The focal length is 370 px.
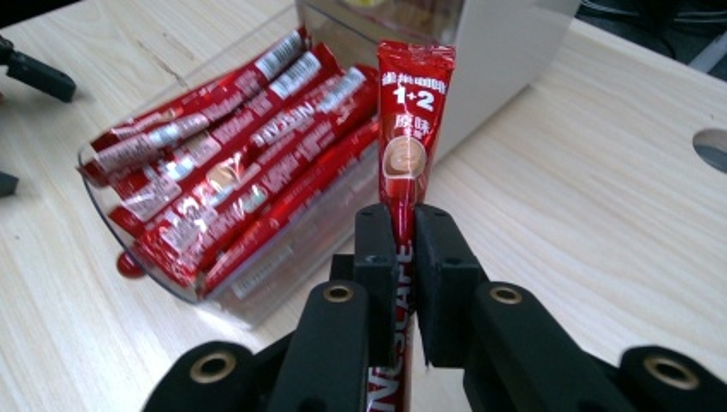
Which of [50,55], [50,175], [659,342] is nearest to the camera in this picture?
[659,342]

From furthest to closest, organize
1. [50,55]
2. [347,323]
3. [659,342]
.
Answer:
[50,55] → [659,342] → [347,323]

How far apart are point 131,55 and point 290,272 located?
0.953 ft

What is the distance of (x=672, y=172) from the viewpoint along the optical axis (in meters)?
0.265

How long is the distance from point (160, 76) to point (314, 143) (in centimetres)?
22.4

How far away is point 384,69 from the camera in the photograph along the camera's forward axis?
0.348 feet

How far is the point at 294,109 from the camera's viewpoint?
0.209 m

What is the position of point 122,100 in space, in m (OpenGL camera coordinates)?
(-0.202, 0.088, -0.311)

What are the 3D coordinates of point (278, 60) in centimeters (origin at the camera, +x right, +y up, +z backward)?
(-5.0, 8.6, -22.0)

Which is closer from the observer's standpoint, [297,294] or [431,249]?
[431,249]

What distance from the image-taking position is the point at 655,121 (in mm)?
295

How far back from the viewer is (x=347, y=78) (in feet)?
0.678

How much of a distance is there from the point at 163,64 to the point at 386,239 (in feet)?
1.123

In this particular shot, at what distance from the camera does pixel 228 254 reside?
159 mm

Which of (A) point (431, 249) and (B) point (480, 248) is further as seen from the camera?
(B) point (480, 248)

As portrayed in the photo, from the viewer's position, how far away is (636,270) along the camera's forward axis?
0.224 meters

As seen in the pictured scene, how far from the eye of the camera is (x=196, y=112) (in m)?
0.205

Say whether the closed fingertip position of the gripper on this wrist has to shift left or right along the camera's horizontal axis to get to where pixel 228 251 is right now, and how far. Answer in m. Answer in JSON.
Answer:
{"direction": "left", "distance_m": 0.066}

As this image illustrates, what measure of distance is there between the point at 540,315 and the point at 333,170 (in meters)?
0.127

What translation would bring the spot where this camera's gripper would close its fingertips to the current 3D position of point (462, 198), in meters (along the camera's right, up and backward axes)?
(0.058, 0.012, -0.141)

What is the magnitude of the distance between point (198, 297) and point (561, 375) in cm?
14.2

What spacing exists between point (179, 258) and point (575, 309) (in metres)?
0.210

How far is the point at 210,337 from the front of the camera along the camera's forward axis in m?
0.202

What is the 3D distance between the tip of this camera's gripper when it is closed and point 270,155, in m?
0.102

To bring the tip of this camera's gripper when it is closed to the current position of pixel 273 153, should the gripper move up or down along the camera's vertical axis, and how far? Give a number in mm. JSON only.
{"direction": "up", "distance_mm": 33}

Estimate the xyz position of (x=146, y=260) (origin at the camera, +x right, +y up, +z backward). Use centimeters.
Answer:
(-9.8, -2.5, -16.9)

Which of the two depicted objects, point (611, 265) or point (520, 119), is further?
point (520, 119)
